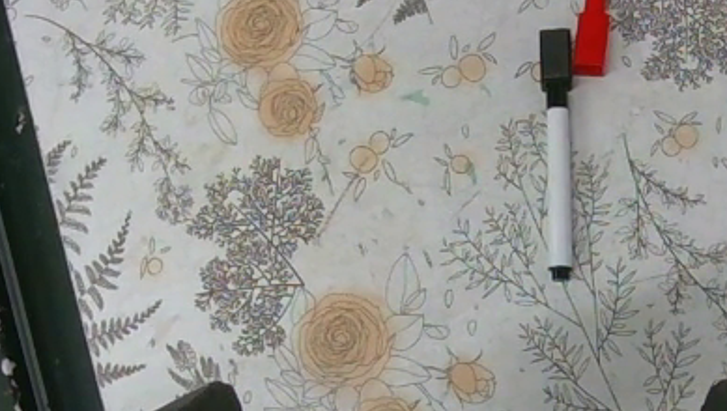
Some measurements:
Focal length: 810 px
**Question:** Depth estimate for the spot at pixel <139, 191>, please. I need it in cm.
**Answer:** 37.7 cm

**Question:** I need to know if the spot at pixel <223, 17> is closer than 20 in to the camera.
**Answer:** yes

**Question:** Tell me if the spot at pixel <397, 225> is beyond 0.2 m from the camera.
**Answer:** yes

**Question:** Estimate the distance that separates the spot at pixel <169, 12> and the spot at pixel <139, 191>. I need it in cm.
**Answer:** 8.5 cm

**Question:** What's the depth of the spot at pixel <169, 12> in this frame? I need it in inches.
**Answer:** 15.6 in

